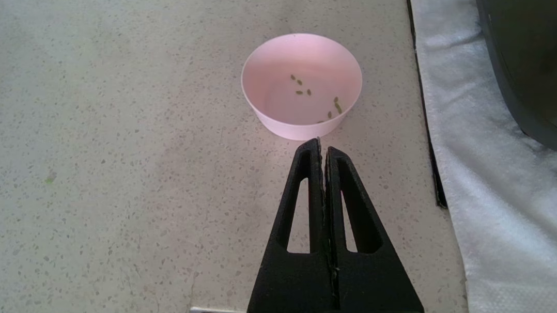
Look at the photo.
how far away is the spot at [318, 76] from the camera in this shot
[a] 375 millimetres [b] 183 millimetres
[a] 375 millimetres
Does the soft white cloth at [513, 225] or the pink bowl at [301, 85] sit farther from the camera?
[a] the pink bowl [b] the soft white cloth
[a] the pink bowl
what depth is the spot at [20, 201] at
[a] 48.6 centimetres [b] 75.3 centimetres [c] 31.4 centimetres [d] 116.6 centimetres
[c] 31.4 centimetres
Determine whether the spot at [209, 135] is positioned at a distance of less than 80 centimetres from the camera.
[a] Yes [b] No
[a] Yes
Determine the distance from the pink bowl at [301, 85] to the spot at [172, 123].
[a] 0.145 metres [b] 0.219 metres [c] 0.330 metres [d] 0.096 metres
[a] 0.145 metres
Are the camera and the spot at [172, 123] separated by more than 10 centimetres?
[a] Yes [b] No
[a] Yes
